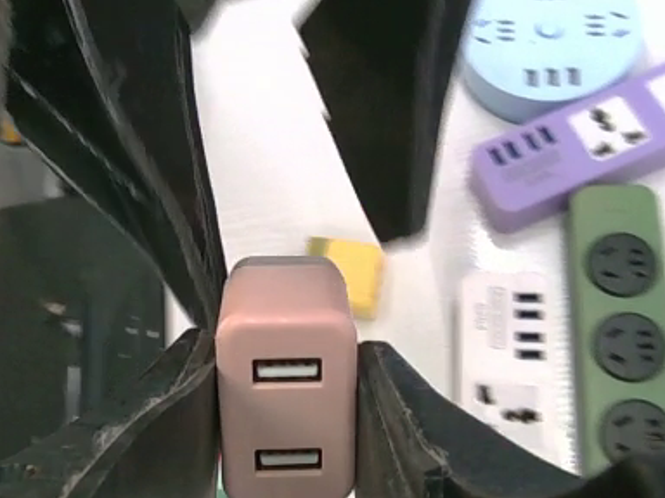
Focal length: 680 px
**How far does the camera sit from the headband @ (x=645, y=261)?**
can't see any headband

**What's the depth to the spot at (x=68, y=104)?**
151 millimetres

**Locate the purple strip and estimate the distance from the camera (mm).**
(x=617, y=132), 395 millimetres

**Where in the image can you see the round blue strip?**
(x=548, y=28)

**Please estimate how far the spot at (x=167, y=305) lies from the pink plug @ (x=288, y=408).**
325 millimetres

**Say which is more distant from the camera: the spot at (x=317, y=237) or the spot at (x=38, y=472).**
the spot at (x=317, y=237)

